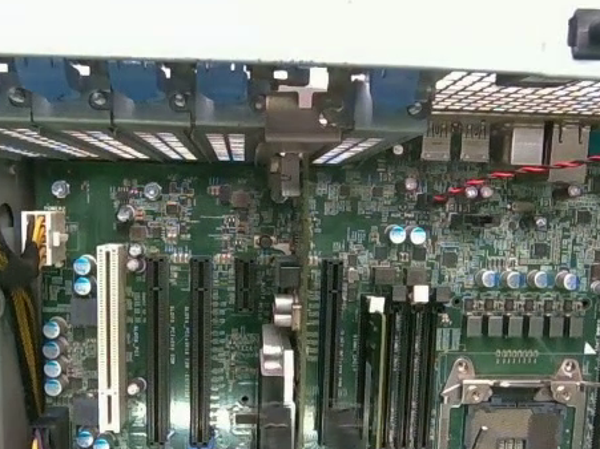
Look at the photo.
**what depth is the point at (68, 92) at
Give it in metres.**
0.126m.

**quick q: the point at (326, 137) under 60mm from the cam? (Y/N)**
N.

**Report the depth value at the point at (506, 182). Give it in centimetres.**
25.7cm.

